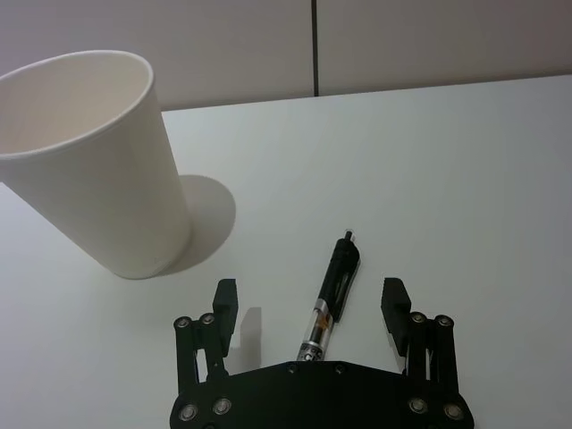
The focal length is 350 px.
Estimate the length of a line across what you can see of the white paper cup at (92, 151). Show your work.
Physical size ≈ 14.0 cm
Edges: (38, 63), (169, 274)
Size in pixels = sqrt((169 - 38)^2 + (274 - 63)^2) = 248 px
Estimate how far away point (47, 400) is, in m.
0.181
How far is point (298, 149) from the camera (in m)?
0.297
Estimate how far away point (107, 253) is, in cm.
19.5
